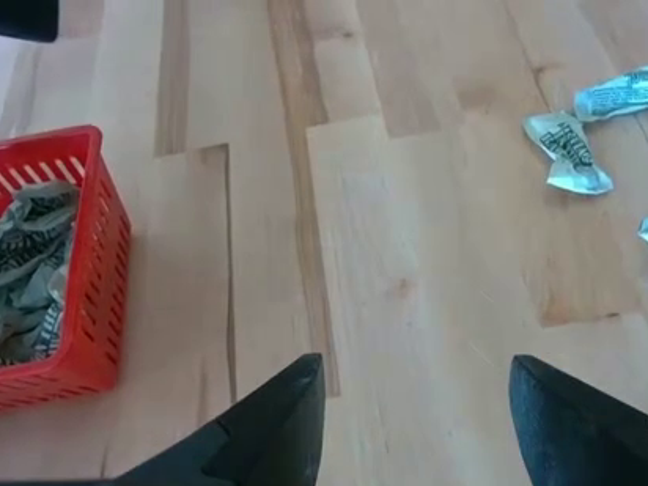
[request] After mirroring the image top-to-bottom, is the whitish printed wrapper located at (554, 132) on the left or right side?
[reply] Right.
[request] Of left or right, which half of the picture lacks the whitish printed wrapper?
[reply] Left.
